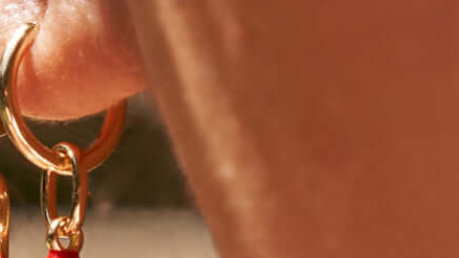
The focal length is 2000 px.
What distance is the small gold hoop at (25, 133) from the camera at? (Unit: m) A rough figure will do. -> roughly 0.16 m
how far apart the surface at (315, 8) and the small gold hoop at (25, 133)
(Unit: m) A rough figure will do. -> roughly 0.05 m
At what distance from the camera does the surface at (242, 99) appear? (Unit: m) A rough figure will do. -> roughly 0.13 m
The surface at (191, 4) is less than 0.058 m from camera, true? Return a boolean. -> false
Need depth of the surface at (315, 8) from the camera. (Unit: m) A rough figure will do. -> roughly 0.12 m
what depth is the surface at (312, 200) at
(Unit: m) A rough figure will do. -> roughly 0.13 m
